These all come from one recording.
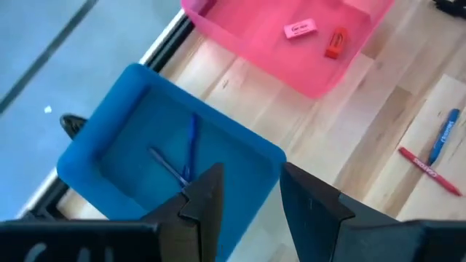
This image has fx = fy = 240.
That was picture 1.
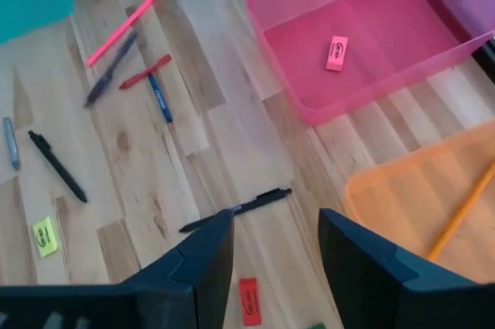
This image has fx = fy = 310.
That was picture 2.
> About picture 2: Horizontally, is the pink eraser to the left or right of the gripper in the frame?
right
